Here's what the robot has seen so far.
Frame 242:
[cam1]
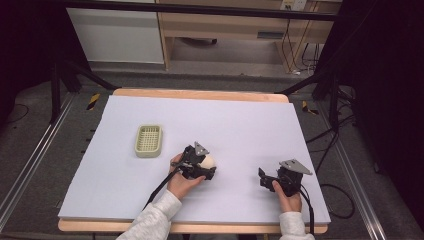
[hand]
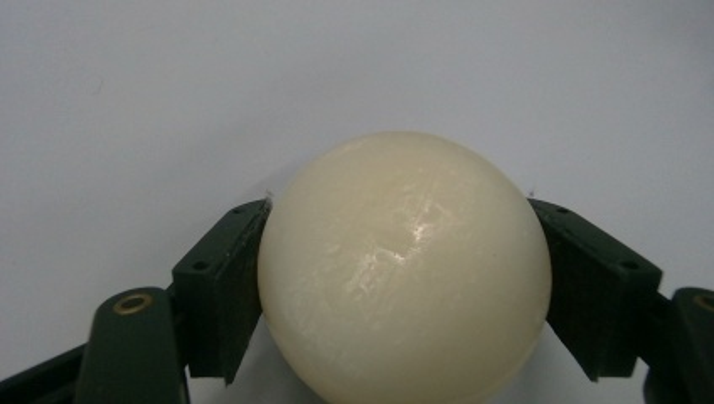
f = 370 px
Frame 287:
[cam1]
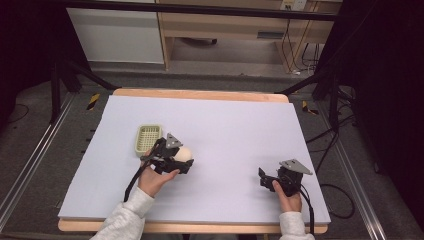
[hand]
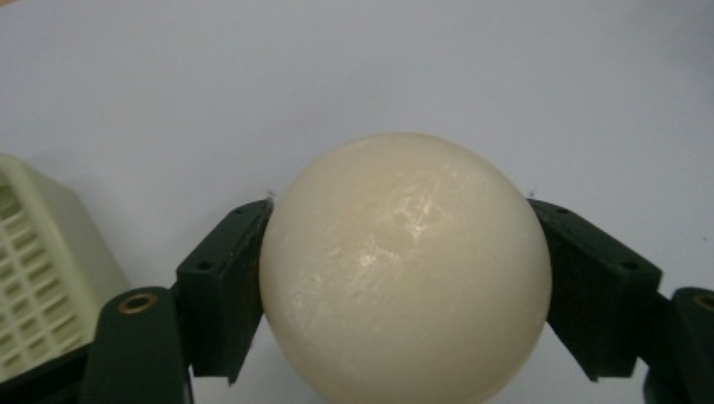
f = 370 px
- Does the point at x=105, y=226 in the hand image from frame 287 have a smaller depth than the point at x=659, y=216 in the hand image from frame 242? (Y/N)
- N
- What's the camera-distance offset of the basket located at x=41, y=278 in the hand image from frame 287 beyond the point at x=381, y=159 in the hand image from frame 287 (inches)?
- 2.8 inches
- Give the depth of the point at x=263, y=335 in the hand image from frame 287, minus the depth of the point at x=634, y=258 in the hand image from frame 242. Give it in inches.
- 3.4 inches
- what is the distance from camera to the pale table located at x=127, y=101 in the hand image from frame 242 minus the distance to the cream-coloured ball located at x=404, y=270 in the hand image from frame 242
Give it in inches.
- 2.8 inches
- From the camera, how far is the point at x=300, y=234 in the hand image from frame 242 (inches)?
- 2.8 inches
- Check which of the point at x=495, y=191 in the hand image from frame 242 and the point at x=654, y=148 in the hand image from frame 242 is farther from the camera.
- The point at x=654, y=148 in the hand image from frame 242
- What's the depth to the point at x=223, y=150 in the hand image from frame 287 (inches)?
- 7.8 inches
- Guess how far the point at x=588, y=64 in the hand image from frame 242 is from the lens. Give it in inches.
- 5.9 inches
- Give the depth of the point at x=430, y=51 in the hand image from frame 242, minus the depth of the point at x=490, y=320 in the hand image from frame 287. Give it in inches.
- 3.3 inches
